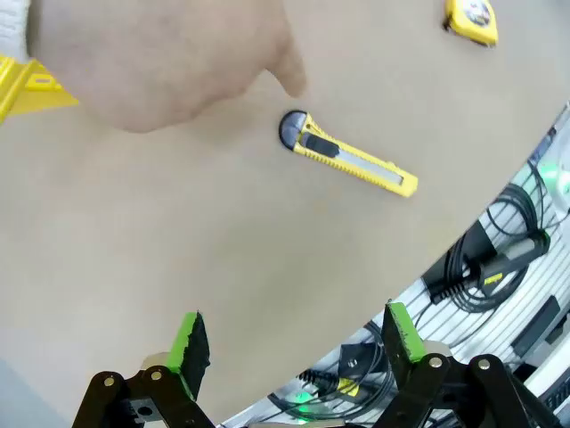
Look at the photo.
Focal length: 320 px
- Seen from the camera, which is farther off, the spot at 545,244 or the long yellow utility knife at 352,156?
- The spot at 545,244
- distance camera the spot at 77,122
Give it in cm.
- 27.6 centimetres
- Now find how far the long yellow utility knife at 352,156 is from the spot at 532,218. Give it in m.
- 0.439 metres
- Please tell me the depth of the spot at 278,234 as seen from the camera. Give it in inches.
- 12.3 inches
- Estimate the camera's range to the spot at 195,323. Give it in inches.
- 5.0 inches
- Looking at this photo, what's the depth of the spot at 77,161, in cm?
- 28.5 centimetres
